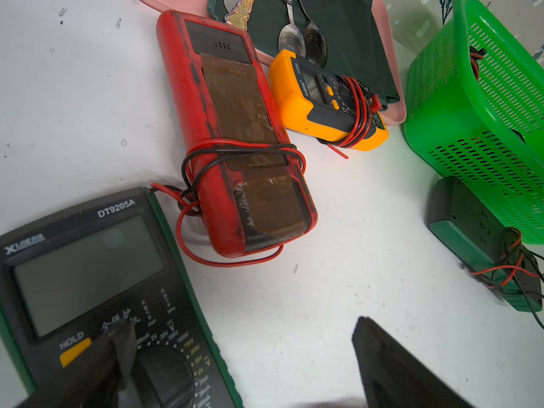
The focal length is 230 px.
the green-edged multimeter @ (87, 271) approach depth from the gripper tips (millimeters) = 30
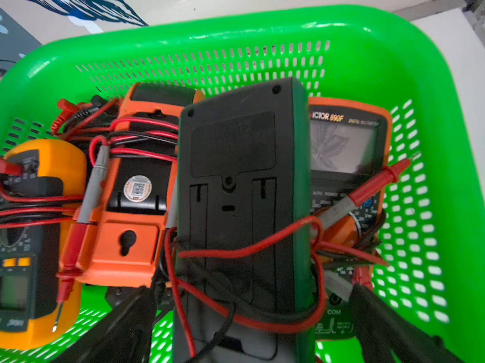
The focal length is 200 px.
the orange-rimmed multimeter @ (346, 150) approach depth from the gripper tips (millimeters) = 74
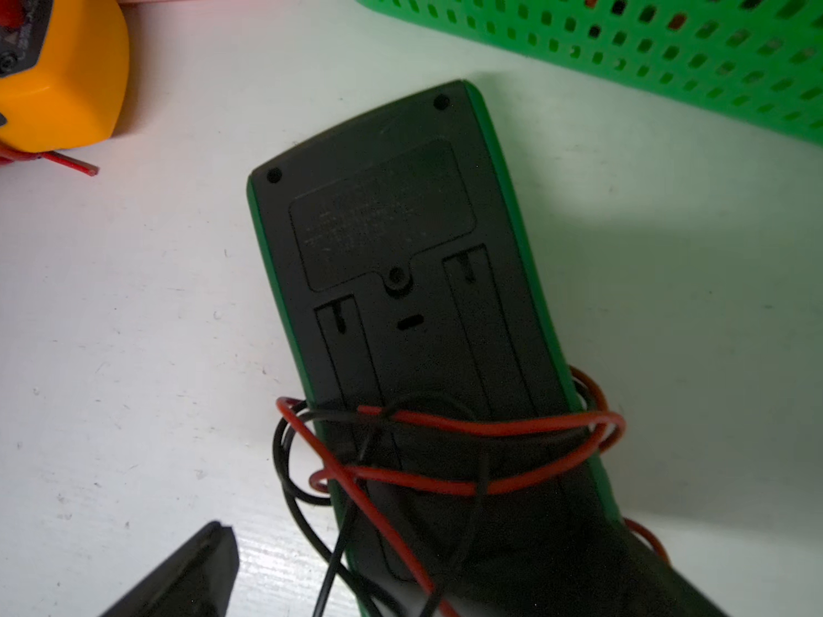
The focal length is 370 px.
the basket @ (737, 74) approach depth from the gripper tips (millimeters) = 73
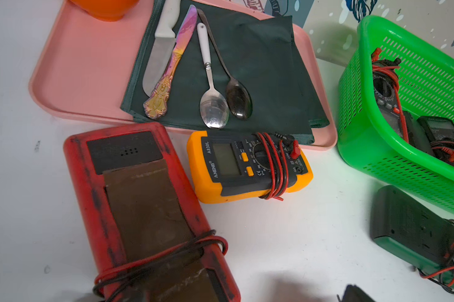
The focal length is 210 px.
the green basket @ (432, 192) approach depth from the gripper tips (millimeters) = 206
